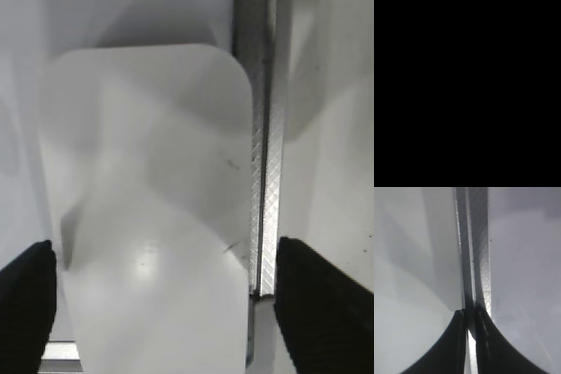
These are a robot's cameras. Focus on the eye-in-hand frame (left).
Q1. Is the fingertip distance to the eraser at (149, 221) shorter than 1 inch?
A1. Yes.

